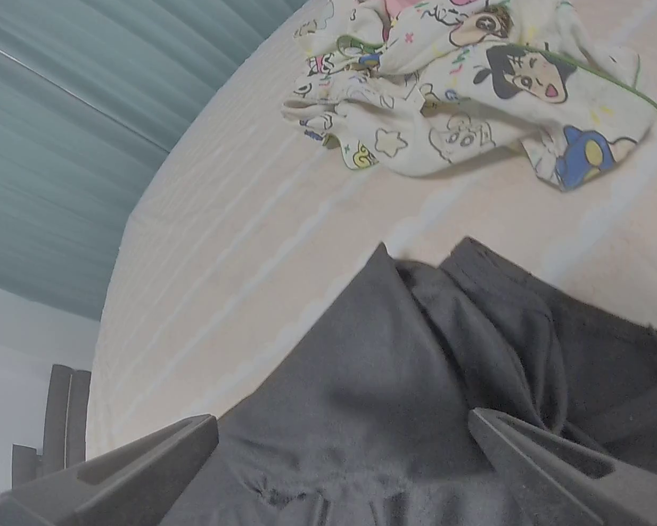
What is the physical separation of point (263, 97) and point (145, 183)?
1.40 m

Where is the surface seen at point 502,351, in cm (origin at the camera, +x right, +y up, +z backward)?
(7.4, -3.7, -10.1)

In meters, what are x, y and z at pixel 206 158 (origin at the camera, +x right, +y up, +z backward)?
(-0.271, 0.235, -0.568)

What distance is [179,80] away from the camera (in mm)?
1171

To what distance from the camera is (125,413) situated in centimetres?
37.6

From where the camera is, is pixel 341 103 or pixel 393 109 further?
pixel 341 103

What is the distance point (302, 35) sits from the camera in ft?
0.81

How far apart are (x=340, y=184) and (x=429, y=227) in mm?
99

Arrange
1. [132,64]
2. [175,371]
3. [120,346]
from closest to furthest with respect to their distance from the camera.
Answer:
[175,371]
[120,346]
[132,64]

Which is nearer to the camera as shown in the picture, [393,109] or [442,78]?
[442,78]

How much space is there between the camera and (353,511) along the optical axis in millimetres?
114

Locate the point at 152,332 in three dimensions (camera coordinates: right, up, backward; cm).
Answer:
(-28.7, -10.9, -39.4)

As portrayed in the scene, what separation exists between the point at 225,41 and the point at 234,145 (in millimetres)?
1161

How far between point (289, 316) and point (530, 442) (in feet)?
0.59

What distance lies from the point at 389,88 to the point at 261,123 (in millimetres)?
280

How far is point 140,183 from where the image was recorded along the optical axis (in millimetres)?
1462

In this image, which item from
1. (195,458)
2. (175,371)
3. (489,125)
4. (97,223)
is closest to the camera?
(195,458)

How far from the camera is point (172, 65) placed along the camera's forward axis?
1108 mm

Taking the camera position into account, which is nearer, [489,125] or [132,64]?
[489,125]

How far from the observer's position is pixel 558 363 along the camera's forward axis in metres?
0.09

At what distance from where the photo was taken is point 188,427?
7.3cm

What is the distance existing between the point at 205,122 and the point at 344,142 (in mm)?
776

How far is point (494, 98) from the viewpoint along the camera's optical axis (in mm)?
115
